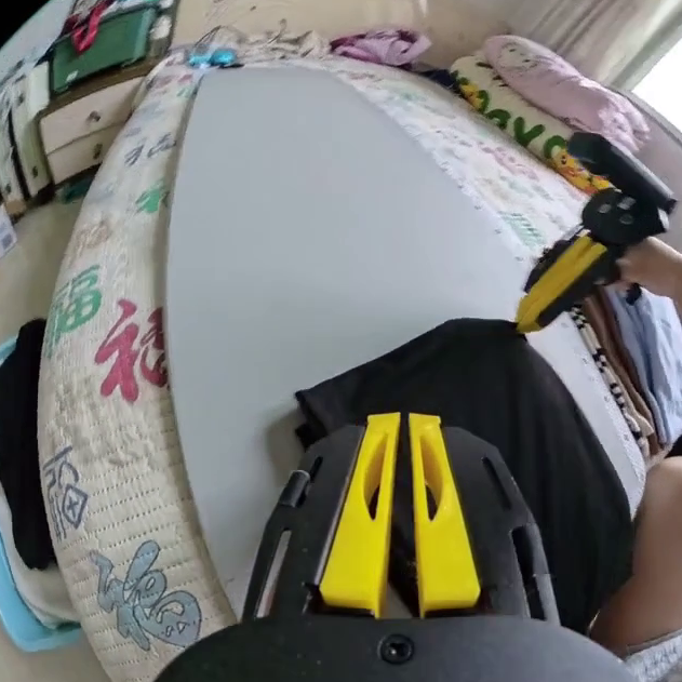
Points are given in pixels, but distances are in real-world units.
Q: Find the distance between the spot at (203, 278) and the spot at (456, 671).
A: about 0.348 m
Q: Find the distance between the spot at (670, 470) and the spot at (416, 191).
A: about 0.641 m
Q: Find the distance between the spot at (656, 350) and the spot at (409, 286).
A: about 0.471 m
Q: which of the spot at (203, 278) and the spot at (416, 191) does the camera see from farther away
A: the spot at (416, 191)
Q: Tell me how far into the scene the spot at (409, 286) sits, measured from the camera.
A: about 0.349 m
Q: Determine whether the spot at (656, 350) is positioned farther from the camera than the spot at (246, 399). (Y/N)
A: Y
